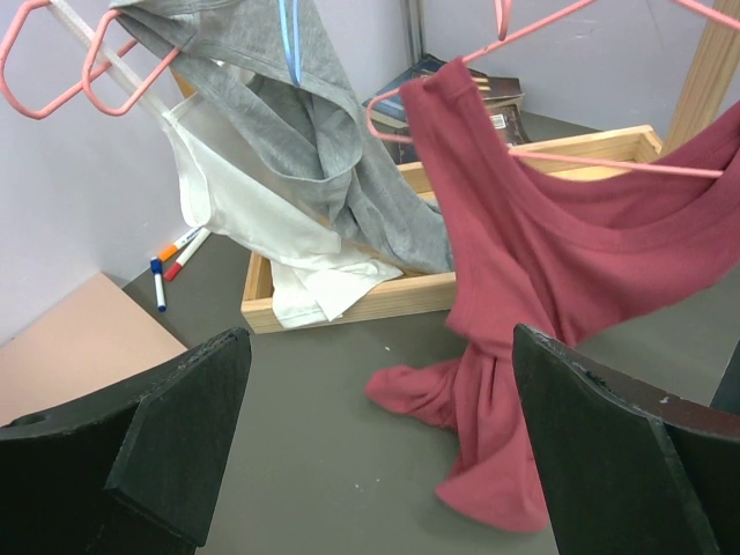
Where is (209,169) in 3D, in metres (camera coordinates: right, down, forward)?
(-0.139, -0.091, 0.376)

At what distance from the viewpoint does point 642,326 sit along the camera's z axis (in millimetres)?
497

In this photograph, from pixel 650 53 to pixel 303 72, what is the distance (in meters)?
0.560

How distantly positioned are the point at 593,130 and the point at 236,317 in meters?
0.635

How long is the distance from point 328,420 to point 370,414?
0.046 meters

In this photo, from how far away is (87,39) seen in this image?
0.919 ft

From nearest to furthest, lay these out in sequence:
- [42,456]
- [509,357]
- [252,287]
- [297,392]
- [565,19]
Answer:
[42,456]
[509,357]
[297,392]
[252,287]
[565,19]

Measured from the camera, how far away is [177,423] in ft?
0.321

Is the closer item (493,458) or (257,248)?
(493,458)

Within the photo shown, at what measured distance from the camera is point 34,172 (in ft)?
1.762

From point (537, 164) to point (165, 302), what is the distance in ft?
1.891

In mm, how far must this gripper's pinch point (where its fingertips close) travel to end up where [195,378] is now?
61

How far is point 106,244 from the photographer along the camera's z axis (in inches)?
25.13

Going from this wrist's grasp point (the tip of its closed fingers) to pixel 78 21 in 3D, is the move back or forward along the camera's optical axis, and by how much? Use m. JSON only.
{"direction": "forward", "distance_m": 0.121}

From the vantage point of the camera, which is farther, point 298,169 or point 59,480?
point 298,169

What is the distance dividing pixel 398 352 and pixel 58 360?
0.431 m

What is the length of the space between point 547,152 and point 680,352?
1.059 feet

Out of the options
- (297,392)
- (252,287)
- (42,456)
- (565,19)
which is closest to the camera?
(42,456)

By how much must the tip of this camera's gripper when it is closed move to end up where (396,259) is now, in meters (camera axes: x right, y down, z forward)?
(0.024, -0.042, 0.408)

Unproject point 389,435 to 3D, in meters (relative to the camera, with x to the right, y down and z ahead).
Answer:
(0.014, 0.163, 0.468)

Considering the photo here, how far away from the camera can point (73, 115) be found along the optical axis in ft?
1.779

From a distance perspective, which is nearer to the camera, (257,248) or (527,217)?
(527,217)

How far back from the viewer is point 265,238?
454 mm

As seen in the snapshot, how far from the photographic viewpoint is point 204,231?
71.7cm

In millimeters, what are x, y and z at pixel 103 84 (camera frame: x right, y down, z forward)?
(-335, -238, 549)

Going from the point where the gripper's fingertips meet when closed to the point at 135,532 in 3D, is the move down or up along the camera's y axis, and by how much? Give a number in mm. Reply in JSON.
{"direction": "down", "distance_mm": 28}

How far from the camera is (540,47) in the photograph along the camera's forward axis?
2.526 feet
